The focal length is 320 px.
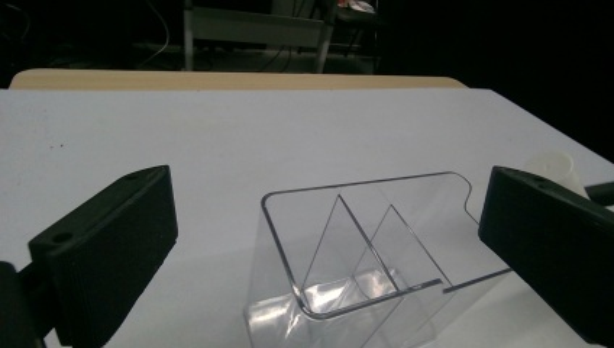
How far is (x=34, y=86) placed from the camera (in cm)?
36.5

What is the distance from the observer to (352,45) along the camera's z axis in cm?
228.3

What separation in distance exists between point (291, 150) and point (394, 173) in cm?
11.9

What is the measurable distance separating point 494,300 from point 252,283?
202mm

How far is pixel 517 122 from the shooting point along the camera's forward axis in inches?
21.55

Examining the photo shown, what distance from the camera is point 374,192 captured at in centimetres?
17.4

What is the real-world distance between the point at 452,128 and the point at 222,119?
337mm

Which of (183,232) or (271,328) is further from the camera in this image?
(183,232)

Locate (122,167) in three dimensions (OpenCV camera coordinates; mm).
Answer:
(-163, -6, 275)

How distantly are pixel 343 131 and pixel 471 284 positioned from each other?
0.273 m

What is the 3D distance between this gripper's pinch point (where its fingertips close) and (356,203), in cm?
6.7

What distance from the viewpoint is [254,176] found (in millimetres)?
303

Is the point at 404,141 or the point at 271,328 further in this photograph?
the point at 404,141

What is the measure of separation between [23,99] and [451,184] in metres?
0.404

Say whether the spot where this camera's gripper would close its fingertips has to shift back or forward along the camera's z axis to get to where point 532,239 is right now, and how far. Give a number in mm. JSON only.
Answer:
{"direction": "back", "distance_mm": 33}

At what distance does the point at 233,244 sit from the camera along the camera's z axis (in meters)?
0.240

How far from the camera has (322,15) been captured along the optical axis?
1.811 m

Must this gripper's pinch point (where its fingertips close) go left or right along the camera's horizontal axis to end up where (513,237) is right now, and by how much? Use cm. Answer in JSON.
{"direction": "right", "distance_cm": 4.6}

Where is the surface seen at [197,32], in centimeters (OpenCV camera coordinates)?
(-51.3, -66.3, 146.6)

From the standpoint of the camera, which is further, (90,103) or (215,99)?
(215,99)

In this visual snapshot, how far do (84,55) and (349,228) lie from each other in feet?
6.134

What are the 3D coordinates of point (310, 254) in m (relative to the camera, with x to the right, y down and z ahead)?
(0.002, 0.049, 0.193)

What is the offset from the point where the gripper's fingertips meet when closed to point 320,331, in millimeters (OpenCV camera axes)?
(-5, 55, 2)

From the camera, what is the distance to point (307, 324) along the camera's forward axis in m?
0.111

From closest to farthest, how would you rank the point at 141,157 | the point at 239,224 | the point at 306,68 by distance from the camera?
the point at 239,224 < the point at 141,157 < the point at 306,68

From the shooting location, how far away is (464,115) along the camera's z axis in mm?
520

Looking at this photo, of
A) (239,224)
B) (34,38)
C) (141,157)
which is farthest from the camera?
(34,38)
